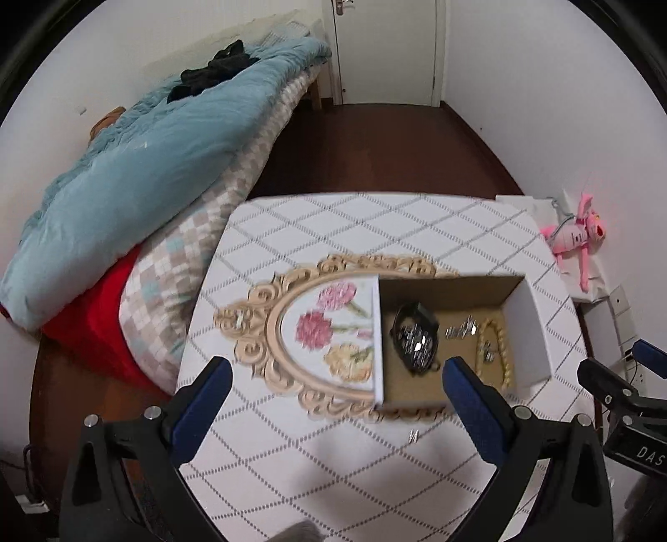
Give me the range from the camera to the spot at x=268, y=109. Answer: 61.2cm
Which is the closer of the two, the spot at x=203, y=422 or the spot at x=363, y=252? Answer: The spot at x=203, y=422
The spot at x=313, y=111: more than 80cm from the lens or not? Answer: Yes
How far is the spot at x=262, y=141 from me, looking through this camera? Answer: 60.1cm
